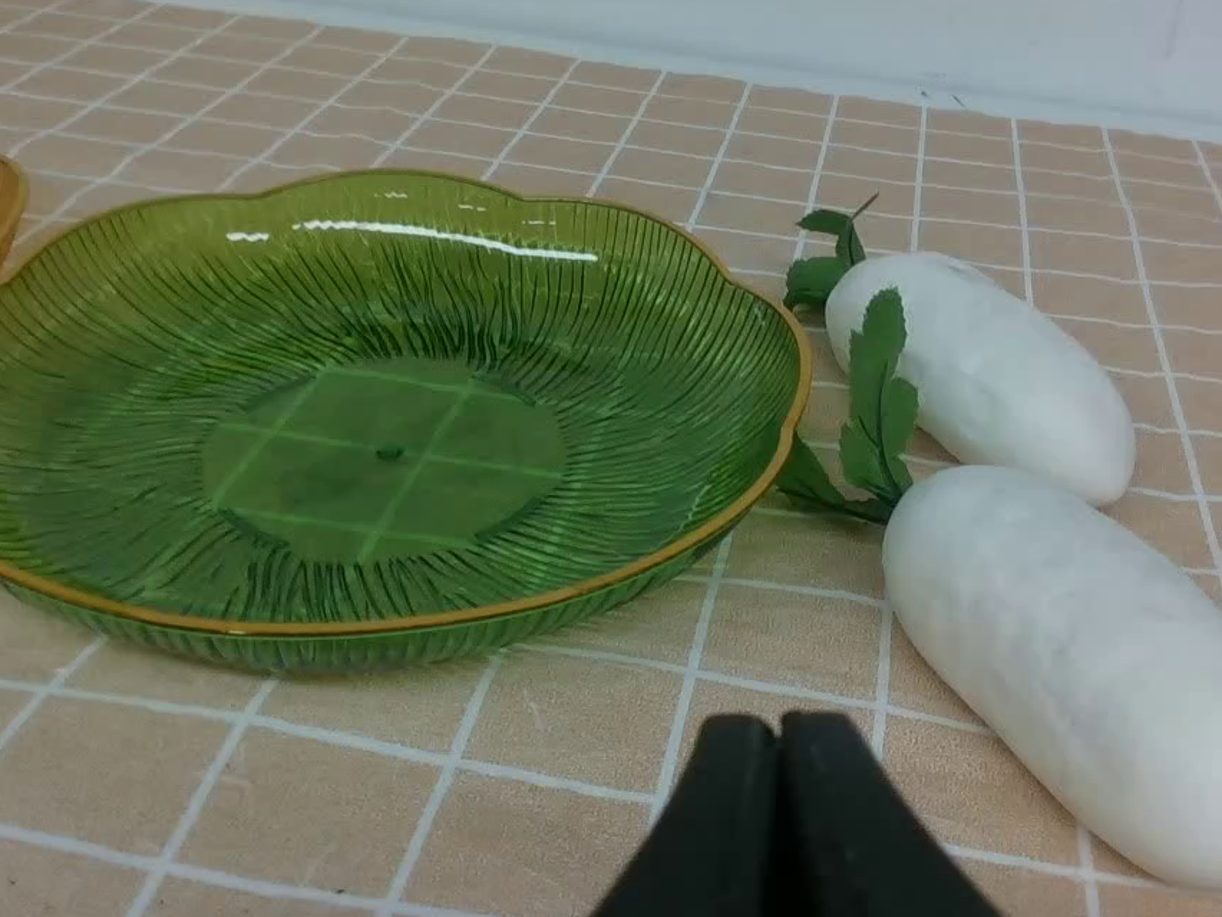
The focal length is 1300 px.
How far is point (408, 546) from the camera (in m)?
0.365
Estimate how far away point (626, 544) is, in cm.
36.8
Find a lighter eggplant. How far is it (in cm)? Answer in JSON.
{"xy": [1060, 624], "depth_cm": 30.2}
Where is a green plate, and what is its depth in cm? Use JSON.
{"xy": [346, 419], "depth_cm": 41.4}
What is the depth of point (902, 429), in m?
0.384
